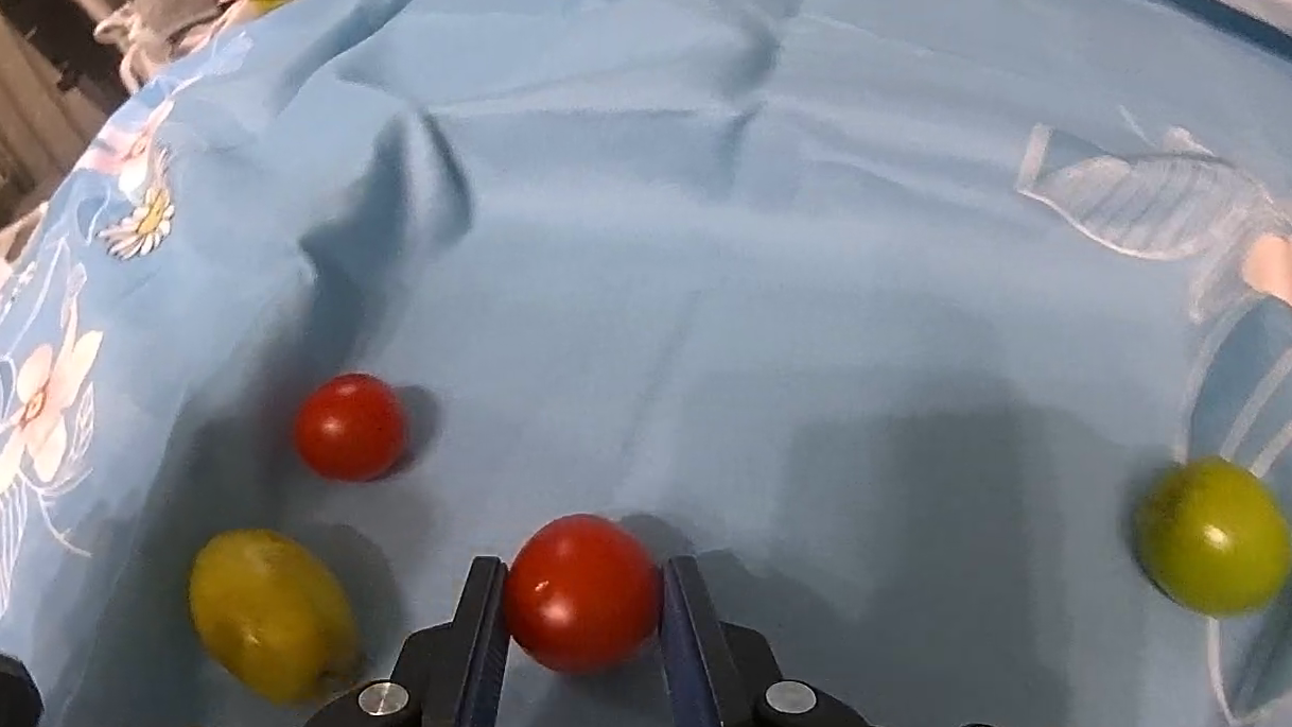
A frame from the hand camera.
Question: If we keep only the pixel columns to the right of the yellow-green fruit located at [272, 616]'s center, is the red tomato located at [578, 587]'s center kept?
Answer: Yes

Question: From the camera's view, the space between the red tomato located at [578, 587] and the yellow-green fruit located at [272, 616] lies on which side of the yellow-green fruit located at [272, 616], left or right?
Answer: Right

